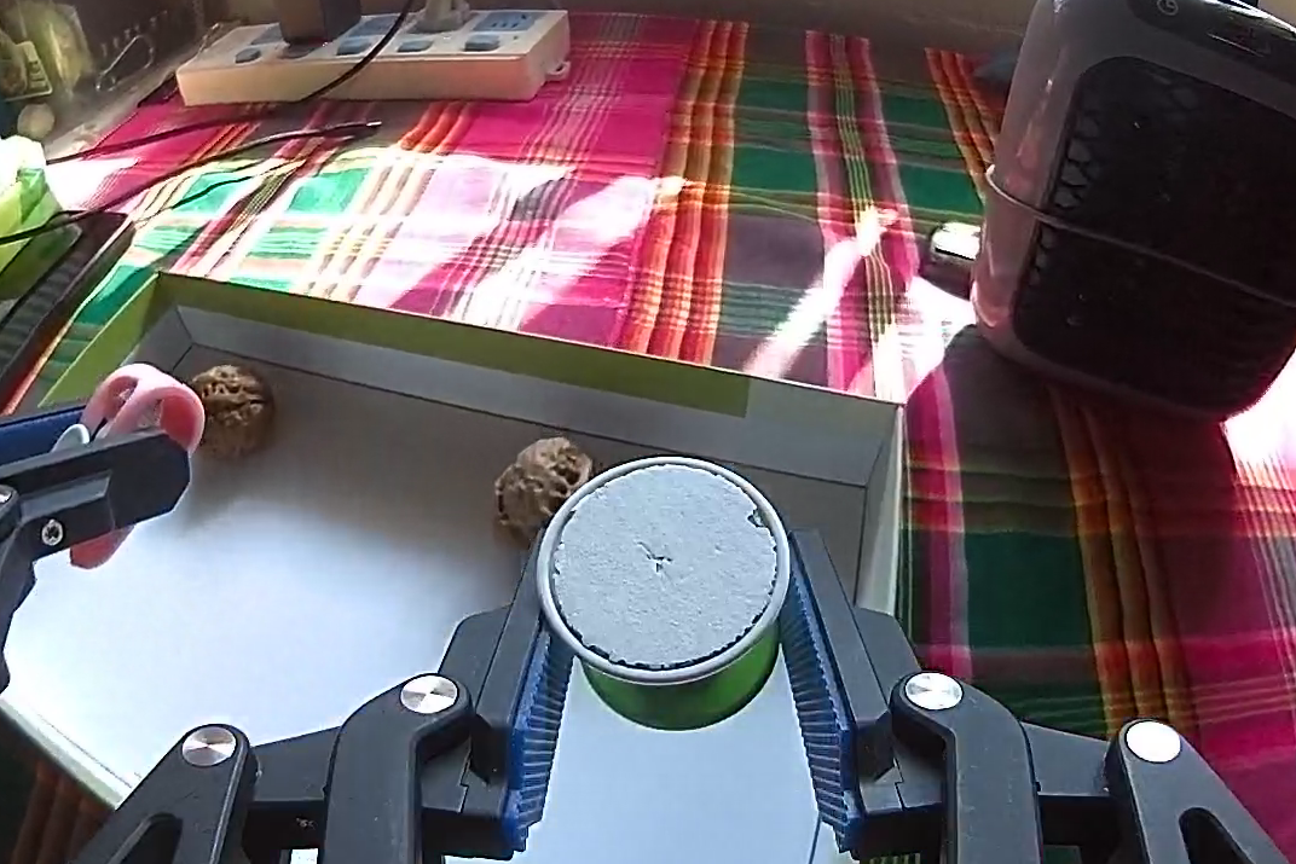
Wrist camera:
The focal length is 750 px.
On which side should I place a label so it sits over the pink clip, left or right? left
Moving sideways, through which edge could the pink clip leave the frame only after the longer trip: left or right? right
